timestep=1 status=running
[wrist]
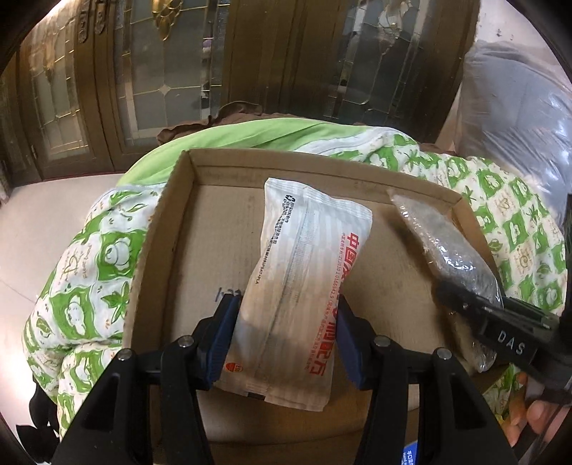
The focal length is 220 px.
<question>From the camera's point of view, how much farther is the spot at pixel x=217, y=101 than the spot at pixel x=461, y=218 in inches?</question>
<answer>20.7 inches</answer>
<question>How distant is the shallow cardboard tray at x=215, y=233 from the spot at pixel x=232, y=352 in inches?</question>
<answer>3.5 inches</answer>
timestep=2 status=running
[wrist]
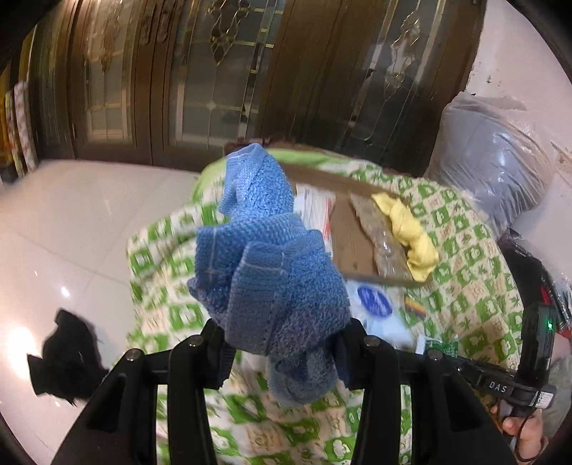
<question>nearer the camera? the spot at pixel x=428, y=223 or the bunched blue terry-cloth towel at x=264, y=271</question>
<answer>the bunched blue terry-cloth towel at x=264, y=271</answer>
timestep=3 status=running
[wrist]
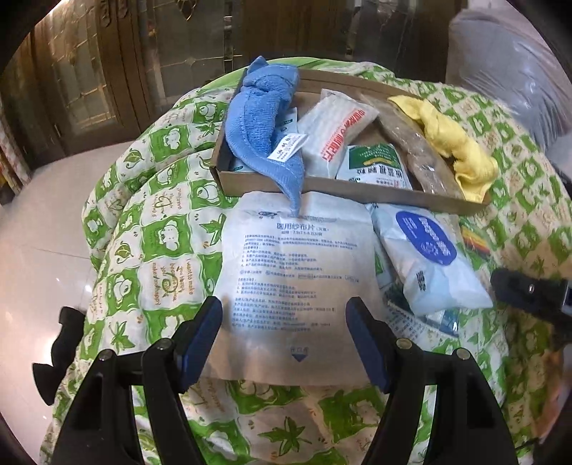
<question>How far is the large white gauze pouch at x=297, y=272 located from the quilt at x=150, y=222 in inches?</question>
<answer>5.1 inches</answer>
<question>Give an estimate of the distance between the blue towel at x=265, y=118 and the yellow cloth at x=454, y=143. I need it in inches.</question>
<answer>8.9 inches</answer>
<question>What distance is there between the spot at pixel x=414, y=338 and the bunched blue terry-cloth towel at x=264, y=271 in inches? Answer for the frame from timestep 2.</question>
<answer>10.7 inches</answer>
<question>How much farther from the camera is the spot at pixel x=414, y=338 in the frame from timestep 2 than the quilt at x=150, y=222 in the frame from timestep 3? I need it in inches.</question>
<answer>2.7 inches</answer>
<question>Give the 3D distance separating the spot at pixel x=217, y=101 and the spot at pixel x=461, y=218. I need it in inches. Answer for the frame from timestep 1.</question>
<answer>34.8 inches</answer>
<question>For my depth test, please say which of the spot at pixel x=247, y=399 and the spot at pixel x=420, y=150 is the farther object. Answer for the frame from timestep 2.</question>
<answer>the spot at pixel x=420, y=150</answer>
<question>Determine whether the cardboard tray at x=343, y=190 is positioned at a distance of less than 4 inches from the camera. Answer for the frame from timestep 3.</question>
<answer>no</answer>
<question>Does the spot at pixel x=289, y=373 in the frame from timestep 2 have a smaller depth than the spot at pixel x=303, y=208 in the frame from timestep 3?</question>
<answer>yes</answer>
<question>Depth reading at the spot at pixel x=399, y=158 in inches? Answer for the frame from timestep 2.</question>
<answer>41.6 inches</answer>
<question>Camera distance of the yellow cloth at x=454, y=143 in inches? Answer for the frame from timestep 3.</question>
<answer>7.4 inches</answer>
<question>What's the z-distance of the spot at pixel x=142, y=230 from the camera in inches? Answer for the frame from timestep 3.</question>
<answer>6.3 inches</answer>
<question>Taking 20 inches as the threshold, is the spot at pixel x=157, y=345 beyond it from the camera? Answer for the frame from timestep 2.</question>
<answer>no</answer>
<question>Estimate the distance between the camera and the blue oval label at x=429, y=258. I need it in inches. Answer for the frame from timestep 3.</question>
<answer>5.0 inches</answer>
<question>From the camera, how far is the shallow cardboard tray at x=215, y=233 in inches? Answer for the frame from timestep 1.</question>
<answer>6.1 inches</answer>
